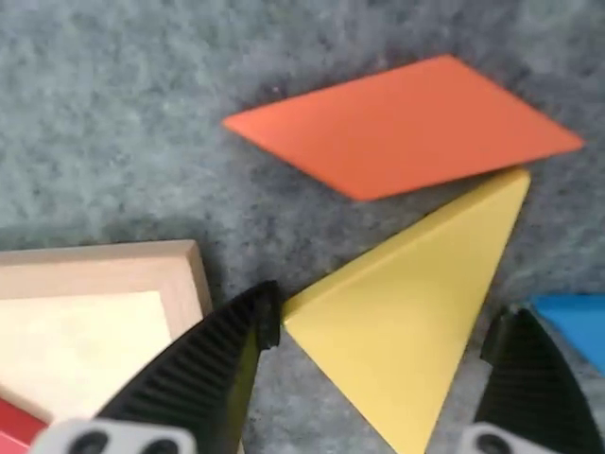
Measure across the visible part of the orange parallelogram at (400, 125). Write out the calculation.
True size: about 2.5 cm
Edge pixels: (387, 71), (417, 188)
Size in the image = sqrt((417 - 387)^2 + (188 - 71)^2) = 121 px
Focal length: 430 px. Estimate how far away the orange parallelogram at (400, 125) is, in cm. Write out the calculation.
Depth = focal length * true size / size in the image = 430 * 2.5 / 121 = 8.9 cm
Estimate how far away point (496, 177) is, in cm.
10.0
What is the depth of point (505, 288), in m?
0.11
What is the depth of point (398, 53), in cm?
9.2
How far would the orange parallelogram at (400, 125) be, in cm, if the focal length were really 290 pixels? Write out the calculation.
Depth = focal length * true size / size in the image = 290 * 2.5 / 121 = 6.0 cm
